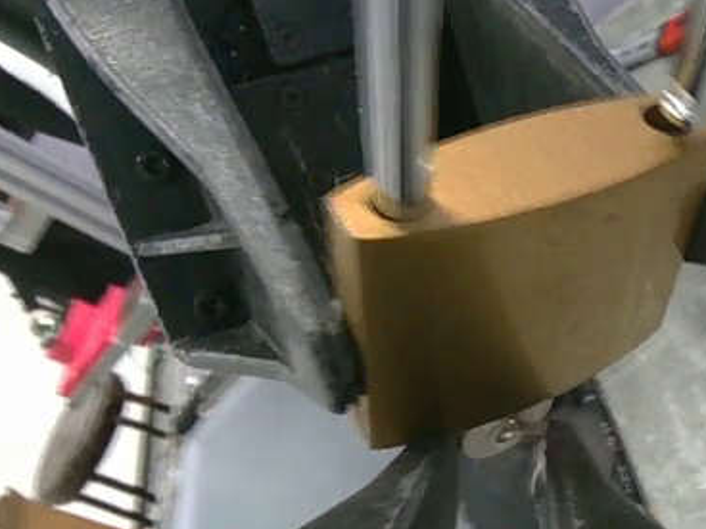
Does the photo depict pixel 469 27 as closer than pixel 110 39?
No

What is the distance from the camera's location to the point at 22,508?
2.799m

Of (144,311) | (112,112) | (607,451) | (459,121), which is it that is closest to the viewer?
(112,112)

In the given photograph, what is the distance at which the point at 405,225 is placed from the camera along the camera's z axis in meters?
0.100

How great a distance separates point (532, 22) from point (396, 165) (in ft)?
0.236

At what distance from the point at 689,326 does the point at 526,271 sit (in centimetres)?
40.3

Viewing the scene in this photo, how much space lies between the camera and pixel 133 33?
153 mm

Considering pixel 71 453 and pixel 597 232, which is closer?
pixel 597 232

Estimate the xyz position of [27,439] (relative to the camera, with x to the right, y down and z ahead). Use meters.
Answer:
(-1.101, 0.616, 3.131)

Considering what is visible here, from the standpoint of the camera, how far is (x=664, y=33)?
24.35 inches

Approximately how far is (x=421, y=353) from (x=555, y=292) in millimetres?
20

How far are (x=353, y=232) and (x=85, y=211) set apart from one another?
761mm

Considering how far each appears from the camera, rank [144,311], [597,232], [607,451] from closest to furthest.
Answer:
[597,232] < [607,451] < [144,311]

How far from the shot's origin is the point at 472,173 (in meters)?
0.104

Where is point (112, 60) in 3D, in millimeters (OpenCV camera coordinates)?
(-38, -33, 151)

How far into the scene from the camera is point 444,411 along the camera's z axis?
12.3 centimetres

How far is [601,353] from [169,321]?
9.3cm

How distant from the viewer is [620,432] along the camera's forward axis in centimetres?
47.2

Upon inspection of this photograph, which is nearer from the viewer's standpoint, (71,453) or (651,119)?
(651,119)

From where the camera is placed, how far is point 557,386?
0.128 metres

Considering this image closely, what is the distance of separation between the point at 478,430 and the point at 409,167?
0.057 m

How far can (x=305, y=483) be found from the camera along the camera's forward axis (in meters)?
0.754

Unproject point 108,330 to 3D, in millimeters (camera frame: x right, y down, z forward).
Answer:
(-397, 114, 1500)
